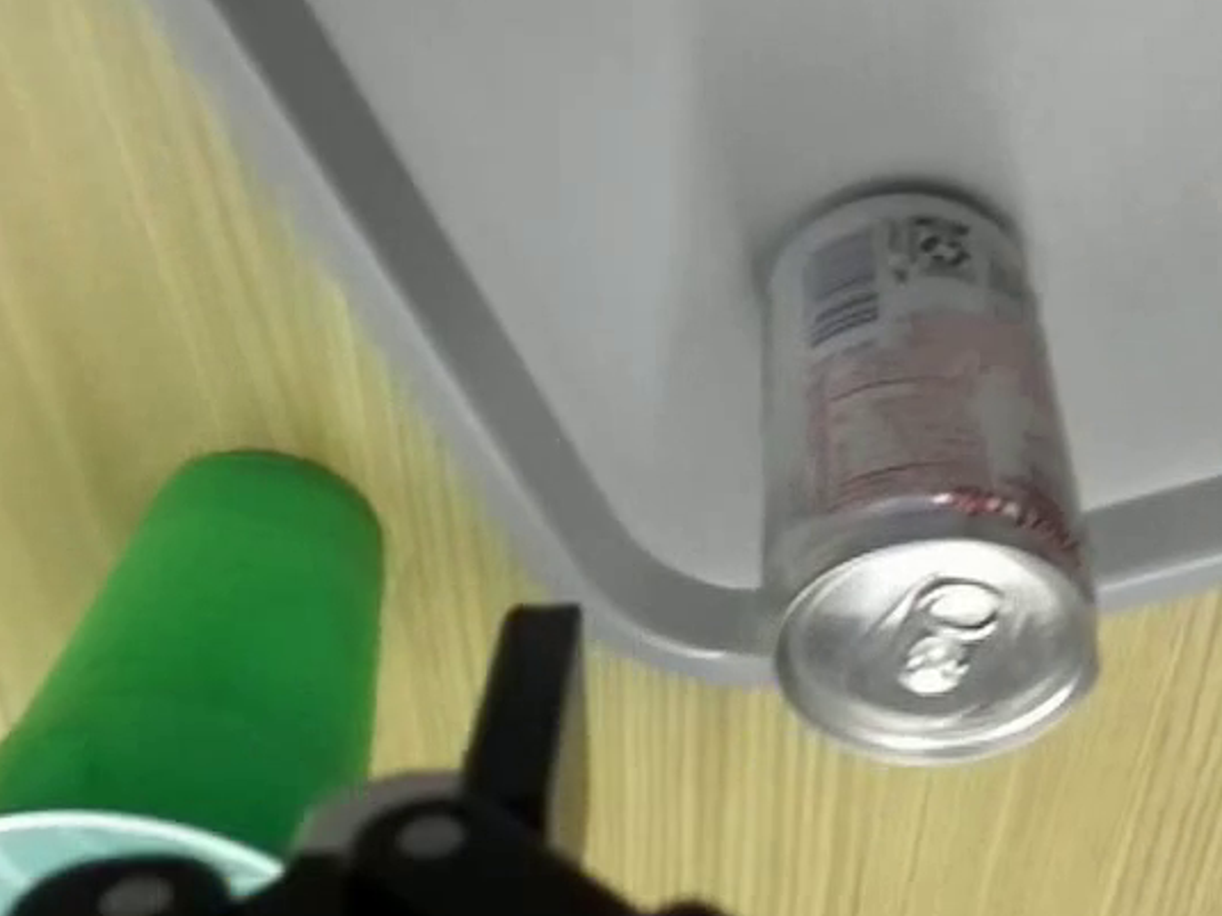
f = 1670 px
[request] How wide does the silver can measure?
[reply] Maybe 5.2 cm.
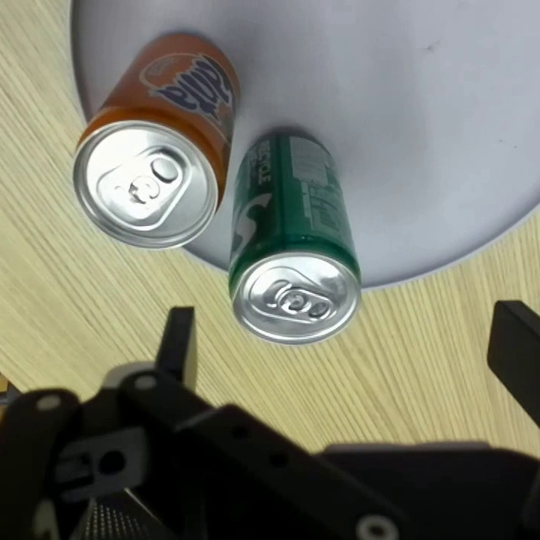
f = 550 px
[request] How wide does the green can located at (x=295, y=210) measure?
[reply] Maybe 5.1 cm.
